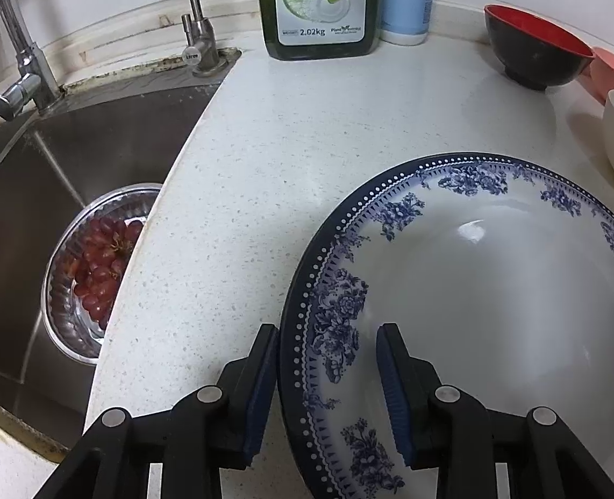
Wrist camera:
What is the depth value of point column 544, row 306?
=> Point column 544, row 306 is at a depth of 12.5 cm.
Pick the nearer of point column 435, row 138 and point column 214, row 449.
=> Of point column 435, row 138 and point column 214, row 449, nearest the camera position is point column 214, row 449.
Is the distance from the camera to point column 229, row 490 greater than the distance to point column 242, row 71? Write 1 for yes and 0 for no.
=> 0
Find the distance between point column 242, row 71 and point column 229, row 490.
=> The vector from point column 242, row 71 to point column 229, row 490 has a length of 30.7 cm.
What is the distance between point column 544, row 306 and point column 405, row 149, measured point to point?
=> The segment joining point column 544, row 306 and point column 405, row 149 has a length of 12.2 cm.
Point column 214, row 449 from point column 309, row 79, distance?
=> The segment joining point column 214, row 449 and point column 309, row 79 has a length of 26.3 cm.
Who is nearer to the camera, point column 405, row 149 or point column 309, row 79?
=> In this photo, of point column 405, row 149 and point column 309, row 79, the one closer to the camera is point column 405, row 149.
